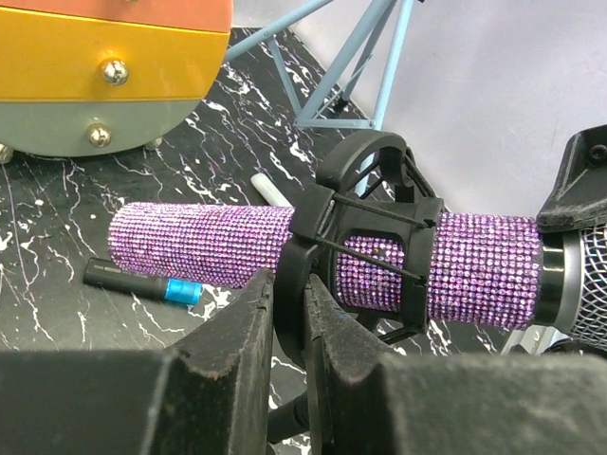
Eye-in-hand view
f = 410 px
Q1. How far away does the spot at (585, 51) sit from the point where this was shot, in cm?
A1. Roughly 60.1 centimetres

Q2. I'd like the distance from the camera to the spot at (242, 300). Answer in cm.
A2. Roughly 11.2 centimetres

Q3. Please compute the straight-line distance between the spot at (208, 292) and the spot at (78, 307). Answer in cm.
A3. Roughly 12.1 centimetres

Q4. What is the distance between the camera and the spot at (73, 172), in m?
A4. Roughly 0.419 metres

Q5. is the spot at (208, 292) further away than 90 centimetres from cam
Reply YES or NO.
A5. NO

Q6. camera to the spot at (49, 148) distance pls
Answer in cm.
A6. Roughly 38.0 centimetres

